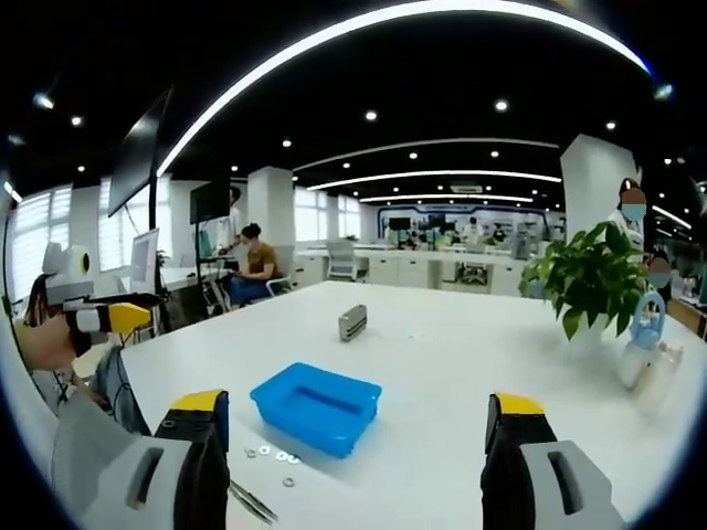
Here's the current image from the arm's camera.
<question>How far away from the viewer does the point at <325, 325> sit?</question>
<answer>0.71 m</answer>
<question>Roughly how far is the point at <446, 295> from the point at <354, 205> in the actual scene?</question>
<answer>4.92 m</answer>
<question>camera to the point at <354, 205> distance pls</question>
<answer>5.50 m</answer>
